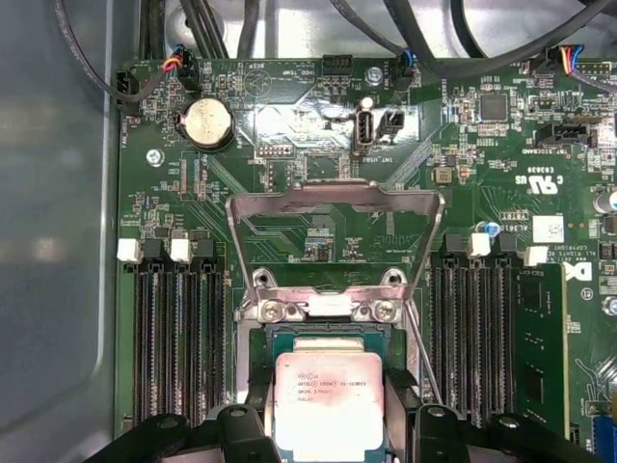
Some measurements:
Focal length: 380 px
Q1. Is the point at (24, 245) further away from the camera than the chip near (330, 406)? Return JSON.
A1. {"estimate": false}

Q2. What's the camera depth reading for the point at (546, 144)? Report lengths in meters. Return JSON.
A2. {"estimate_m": 0.164}

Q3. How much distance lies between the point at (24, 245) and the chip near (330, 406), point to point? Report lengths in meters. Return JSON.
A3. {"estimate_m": 0.120}

